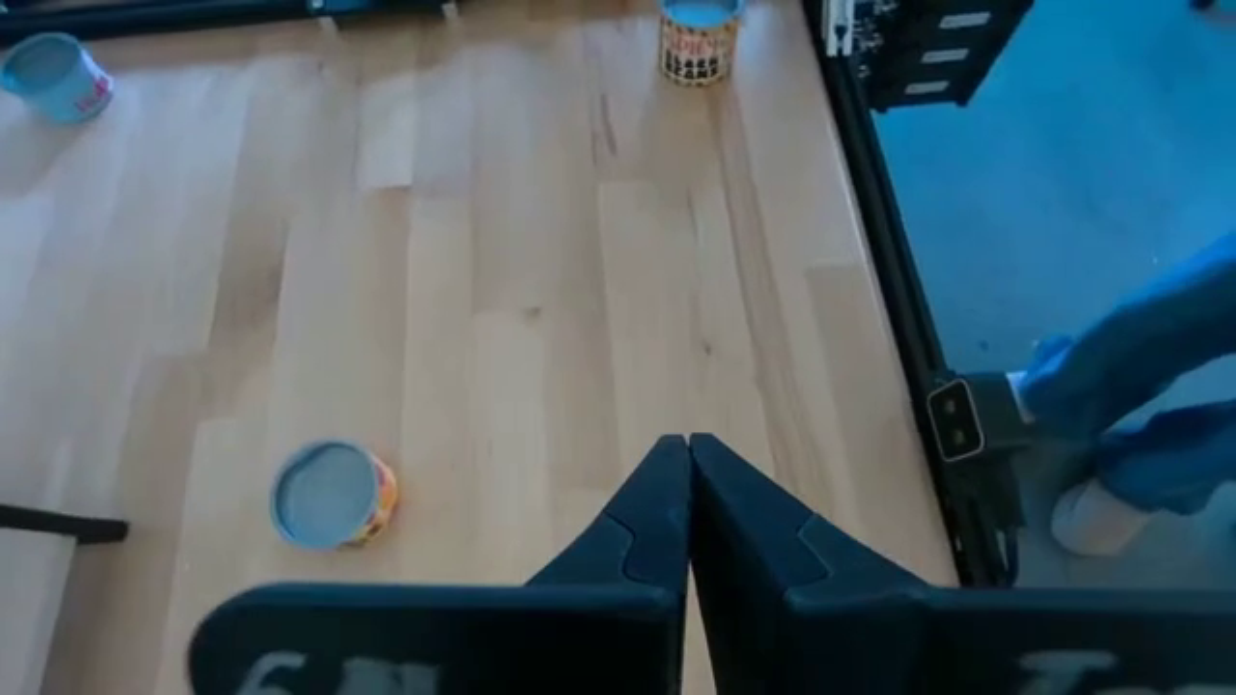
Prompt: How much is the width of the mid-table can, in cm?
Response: 7.1

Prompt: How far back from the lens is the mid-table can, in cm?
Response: 36.8

